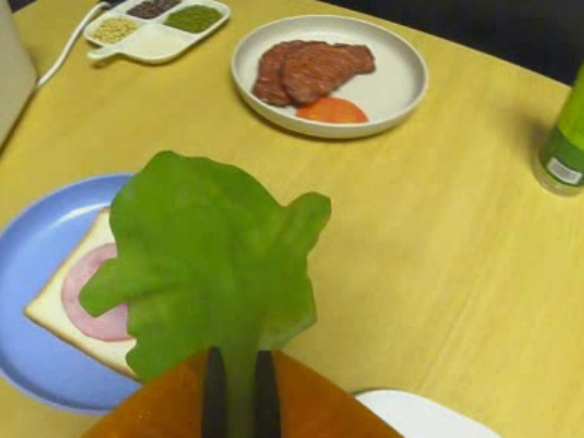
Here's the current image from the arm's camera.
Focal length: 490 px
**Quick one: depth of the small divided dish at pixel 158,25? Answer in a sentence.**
Along the camera's viewing axis, the small divided dish at pixel 158,25 is 55.0 cm out.

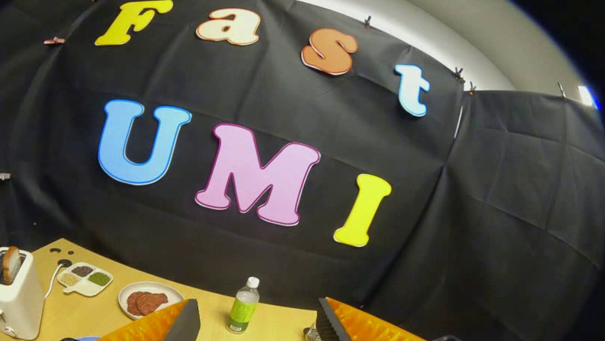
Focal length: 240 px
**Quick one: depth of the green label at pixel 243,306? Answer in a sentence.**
Along the camera's viewing axis, the green label at pixel 243,306 is 51.0 cm out.

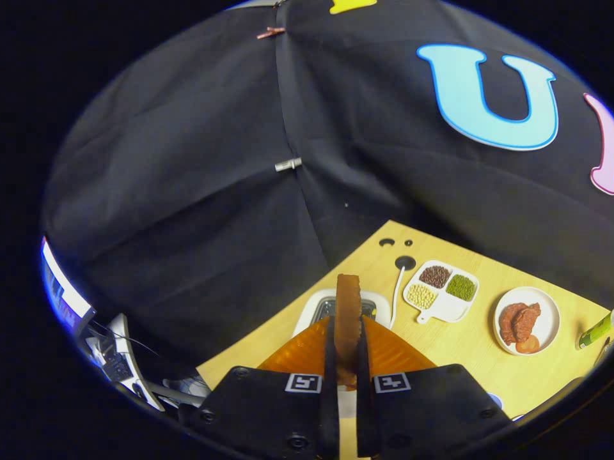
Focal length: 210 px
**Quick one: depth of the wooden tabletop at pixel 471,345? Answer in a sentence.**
Along the camera's viewing axis, the wooden tabletop at pixel 471,345 is 25.6 cm out.

